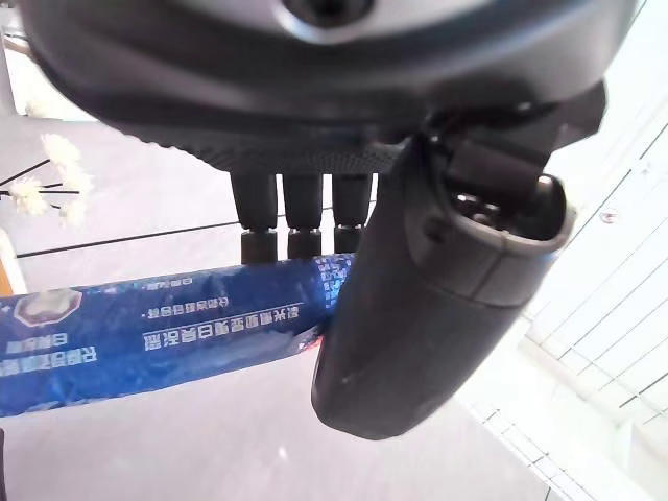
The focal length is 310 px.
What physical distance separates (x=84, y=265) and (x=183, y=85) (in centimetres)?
64.7

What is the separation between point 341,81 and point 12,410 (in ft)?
0.35

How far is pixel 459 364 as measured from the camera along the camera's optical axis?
0.07 m

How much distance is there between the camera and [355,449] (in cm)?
65.4

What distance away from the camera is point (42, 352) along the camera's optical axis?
0.08m

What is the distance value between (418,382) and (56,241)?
2.110 feet

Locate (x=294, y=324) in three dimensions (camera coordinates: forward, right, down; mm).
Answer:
(101, -13, 20)

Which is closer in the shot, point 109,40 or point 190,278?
point 109,40

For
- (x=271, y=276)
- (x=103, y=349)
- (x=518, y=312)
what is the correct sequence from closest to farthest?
(x=518, y=312), (x=103, y=349), (x=271, y=276)

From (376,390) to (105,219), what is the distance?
0.63m

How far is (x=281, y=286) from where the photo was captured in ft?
0.34

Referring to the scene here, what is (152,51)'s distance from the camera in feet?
0.14

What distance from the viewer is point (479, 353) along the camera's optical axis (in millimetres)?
70

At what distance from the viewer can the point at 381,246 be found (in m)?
0.07

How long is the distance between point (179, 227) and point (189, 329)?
24.81 inches

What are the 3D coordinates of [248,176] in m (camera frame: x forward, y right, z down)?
(0.115, -0.031, -0.031)

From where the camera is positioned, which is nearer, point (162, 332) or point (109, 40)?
point (109, 40)

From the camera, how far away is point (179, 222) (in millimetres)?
649

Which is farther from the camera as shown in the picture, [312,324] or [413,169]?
[312,324]

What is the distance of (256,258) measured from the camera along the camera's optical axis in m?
0.13

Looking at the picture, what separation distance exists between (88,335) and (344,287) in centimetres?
6.9

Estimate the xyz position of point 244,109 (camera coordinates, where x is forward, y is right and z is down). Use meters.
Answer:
(0.049, -0.014, -0.023)

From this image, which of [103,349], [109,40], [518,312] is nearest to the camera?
[109,40]
